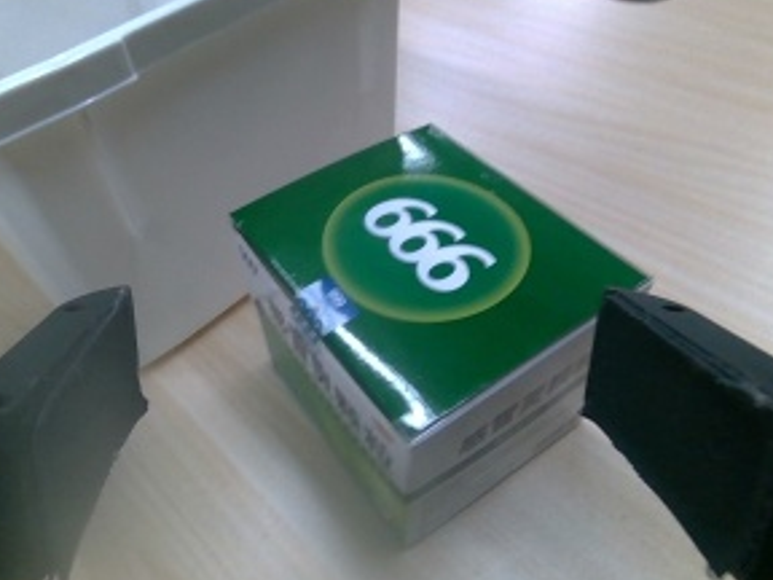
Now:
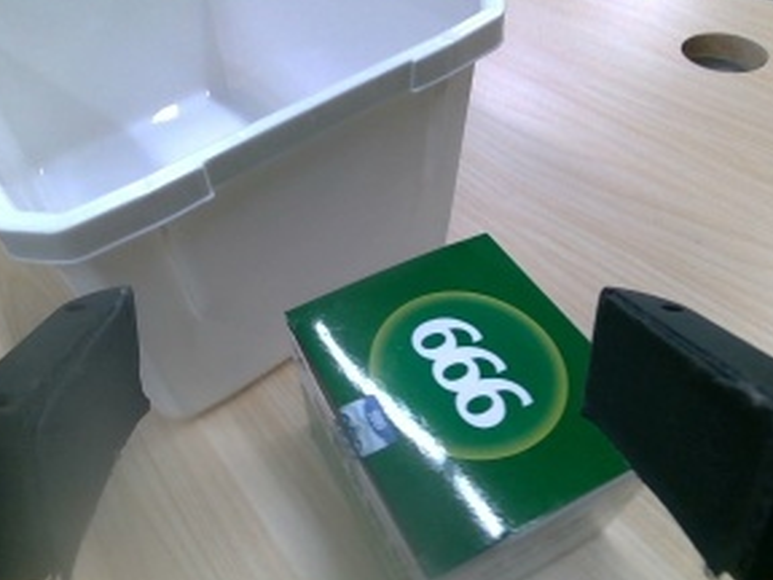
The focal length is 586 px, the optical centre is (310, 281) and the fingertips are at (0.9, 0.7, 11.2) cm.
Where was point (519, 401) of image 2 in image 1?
[481, 263]
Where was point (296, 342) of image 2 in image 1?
[244, 242]
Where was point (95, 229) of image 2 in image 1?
[2, 110]
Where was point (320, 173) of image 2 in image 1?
[253, 68]
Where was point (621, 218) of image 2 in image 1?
[562, 137]
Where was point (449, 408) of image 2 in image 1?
[410, 278]
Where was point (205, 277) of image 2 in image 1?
[138, 183]
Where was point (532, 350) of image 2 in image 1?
[491, 217]
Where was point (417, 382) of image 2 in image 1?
[374, 259]
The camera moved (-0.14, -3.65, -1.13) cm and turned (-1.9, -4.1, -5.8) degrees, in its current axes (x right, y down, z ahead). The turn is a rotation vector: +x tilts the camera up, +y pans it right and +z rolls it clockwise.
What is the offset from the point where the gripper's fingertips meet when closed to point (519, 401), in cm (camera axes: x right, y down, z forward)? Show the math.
In image 1: (481, 263)
Lens distortion: small
Corrected for the turn = (481, 263) rotated by (1.9, 4.1, 5.8) degrees = (530, 263)
Parallax in y = 263 - 401 = -138 px
Pixels from centre = 263 - 281 = -18 px
Depth = (focal length * move down - pixels from centre * move ahead) / parallax = (586 * (-3.65) - (-18) * (-1.13)) / (-138) = (-2138.9 - 20.34) / (-138) = -2159.24 / (-138) = 15.6 cm
Right of the camera = (x - centre x) * depth / focal length = (519 - 310) * 15.6 / 586 = 5.6 cm
Down from the camera = (y - centre y) * depth / focal length = (401 - 281) * 15.6 / 586 = 3.2 cm
Offset = (right, down, depth) - fingertips = (5.6, 3.2, 15.6) - (0.9, 0.7, 11.2) = (4.7, 2.5, 4.4) cm
Between the fingers? no
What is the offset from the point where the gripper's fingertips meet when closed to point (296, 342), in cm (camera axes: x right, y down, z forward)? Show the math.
In image 1: (244, 242)
Lens distortion: small
Corrected for the turn = (244, 242) rotated by (1.9, 4.1, 5.8) degrees = (291, 218)
Parallax in y = 218 - 342 = -124 px
Pixels from centre = 218 - 281 = -63 px
Depth = (focal length * move down - pixels from centre * move ahead) / parallax = (586 * (-3.65) - (-63) * (-1.13)) / (-124) = (-2138.9 - 71.19) / (-124) = -2210.09 / (-124) = 17.8 cm
Right of the camera = (x - centre x) * depth / focal length = (296 - 310) * 17.8 / 586 = -0.4 cm
Down from the camera = (y - centre y) * depth / focal length = (342 - 281) * 17.8 / 586 = 1.9 cm
Offset = (right, down, depth) - fingertips = (-0.4, 1.9, 17.8) - (0.9, 0.7, 11.2) = (-1.3, 1.2, 6.6) cm
Between the fingers? no
